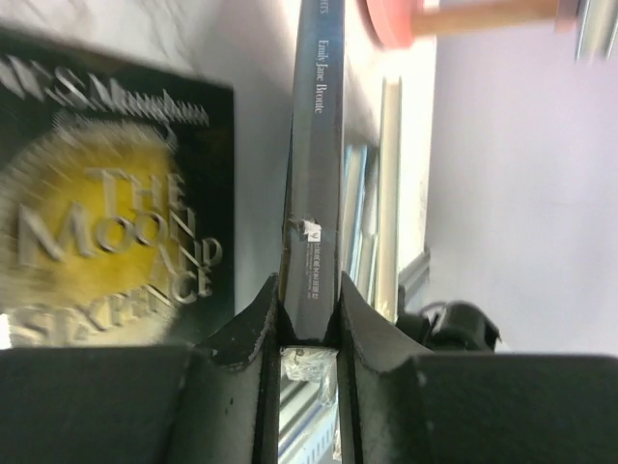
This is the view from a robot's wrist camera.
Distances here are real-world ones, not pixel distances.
direct distance the spot at [475, 287]–the spot at [143, 146] = 0.747 meters
nearer item, the spot at [143, 146] vs the spot at [475, 287] = the spot at [143, 146]
how much farther the spot at [577, 97] is than the spot at [262, 392] = 0.537 meters
the spot at [407, 184] to the spot at [289, 243] straight line = 0.514 meters
farther one between the spot at [405, 205] and the spot at [289, 243] = the spot at [405, 205]
